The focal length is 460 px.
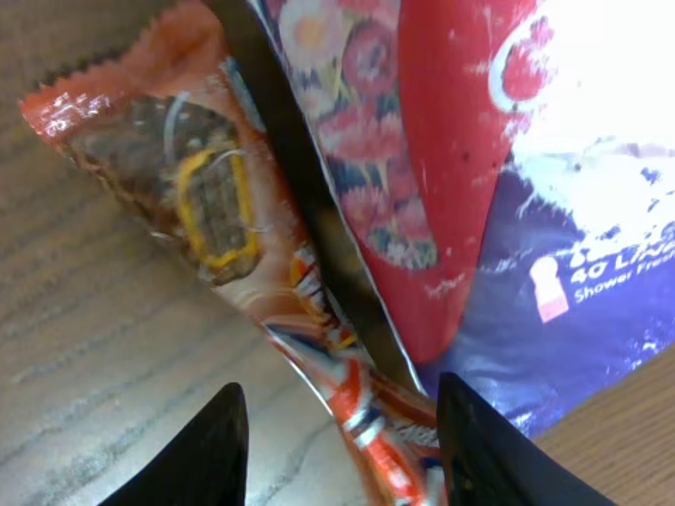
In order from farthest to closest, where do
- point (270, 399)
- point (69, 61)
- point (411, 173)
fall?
point (270, 399)
point (69, 61)
point (411, 173)

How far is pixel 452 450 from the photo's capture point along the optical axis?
0.279 ft

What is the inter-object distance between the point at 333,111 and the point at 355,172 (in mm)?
12

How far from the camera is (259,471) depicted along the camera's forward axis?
14.2 cm

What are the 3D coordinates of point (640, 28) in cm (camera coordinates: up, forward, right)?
(4.2, 8.6, 5.7)

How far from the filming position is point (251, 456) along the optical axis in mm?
141

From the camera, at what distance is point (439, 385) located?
95 millimetres

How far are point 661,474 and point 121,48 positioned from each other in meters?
0.248

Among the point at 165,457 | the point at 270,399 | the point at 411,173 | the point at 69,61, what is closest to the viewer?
the point at 165,457

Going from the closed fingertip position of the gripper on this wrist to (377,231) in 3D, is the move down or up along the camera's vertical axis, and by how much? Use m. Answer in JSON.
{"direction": "up", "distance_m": 0.039}

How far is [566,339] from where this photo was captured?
9.9 cm

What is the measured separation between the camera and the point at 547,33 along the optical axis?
0.271 ft

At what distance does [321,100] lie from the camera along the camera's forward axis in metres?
0.088

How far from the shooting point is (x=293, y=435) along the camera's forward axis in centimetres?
14.3

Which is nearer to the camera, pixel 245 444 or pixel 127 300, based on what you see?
pixel 245 444

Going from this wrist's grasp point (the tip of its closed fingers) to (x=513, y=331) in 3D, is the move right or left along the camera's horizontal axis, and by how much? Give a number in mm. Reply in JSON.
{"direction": "right", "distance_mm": 39}

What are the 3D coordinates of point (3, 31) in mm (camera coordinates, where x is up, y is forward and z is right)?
(56, 113, -84)

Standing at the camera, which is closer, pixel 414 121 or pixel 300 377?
pixel 414 121

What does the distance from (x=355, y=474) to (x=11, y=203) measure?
0.425 ft

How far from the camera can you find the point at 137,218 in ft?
0.398

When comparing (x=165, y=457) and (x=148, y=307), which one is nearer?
(x=165, y=457)

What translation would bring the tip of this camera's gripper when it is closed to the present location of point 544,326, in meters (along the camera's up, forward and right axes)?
(0.019, 0.002, 0.046)

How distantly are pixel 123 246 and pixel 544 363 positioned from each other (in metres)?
0.111

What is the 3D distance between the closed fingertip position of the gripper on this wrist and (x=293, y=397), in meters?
0.050

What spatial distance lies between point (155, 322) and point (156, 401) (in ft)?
0.077

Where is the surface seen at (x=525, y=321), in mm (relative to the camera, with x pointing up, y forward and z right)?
(-14, 96, 39)
